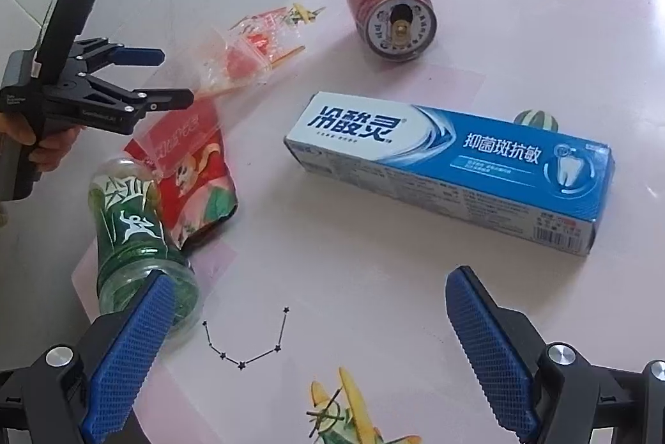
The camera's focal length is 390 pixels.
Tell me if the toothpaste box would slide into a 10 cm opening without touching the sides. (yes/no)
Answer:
Yes.
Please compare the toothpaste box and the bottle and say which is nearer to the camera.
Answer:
The toothpaste box.
